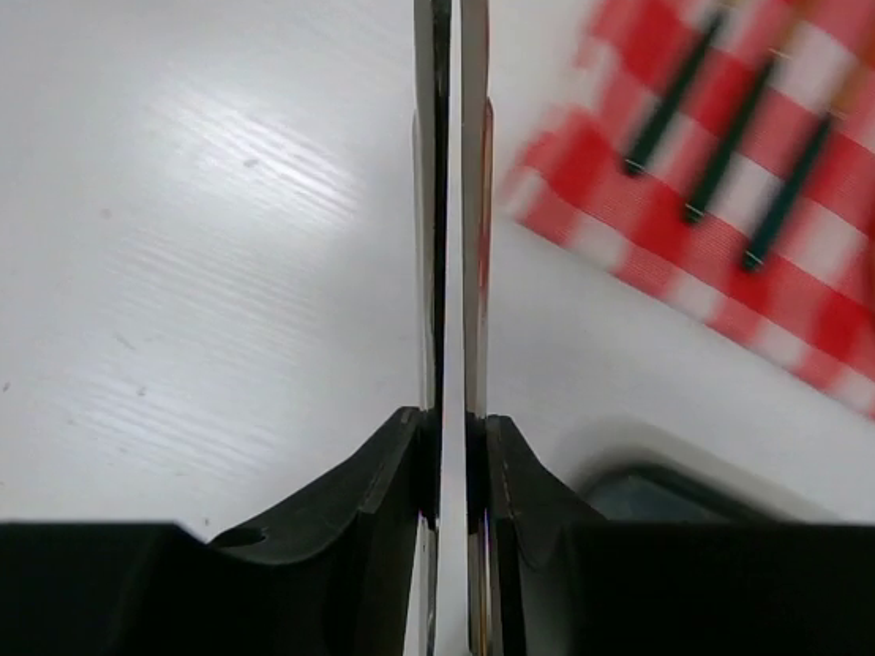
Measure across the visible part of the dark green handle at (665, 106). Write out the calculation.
Real size ≈ 8.4 cm
Endpoints: (629, 172), (721, 7)
Apparent size = √((721 - 629)² + (172 - 7)²) = 189 px
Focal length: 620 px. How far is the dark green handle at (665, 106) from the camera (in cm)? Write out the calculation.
Distance from the camera = focal length × real size / apparent size = 620 × 8.4 / 189 = 27.6 cm
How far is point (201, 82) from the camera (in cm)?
25.7
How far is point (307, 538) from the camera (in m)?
0.07
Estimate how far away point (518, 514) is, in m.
0.09
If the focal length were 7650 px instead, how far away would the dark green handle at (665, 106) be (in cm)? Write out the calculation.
Distance from the camera = focal length × real size / apparent size = 7650 × 8.4 / 189 = 340.0 cm
